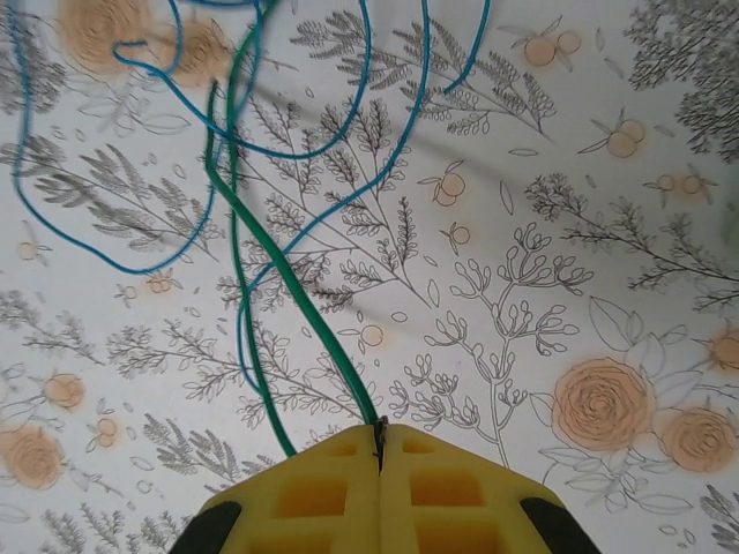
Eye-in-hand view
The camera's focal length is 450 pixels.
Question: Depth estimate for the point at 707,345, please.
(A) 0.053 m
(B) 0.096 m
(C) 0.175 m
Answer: (C) 0.175 m

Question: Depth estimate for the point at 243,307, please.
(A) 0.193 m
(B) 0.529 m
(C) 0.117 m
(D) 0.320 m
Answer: (A) 0.193 m

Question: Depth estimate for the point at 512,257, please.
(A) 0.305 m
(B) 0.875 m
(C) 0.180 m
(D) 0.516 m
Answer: (C) 0.180 m

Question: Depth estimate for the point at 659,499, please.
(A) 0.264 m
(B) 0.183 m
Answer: (B) 0.183 m

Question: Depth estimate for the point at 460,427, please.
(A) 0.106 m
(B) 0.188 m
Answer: (B) 0.188 m

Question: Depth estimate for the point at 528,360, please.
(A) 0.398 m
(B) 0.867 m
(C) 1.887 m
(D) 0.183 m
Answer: (D) 0.183 m

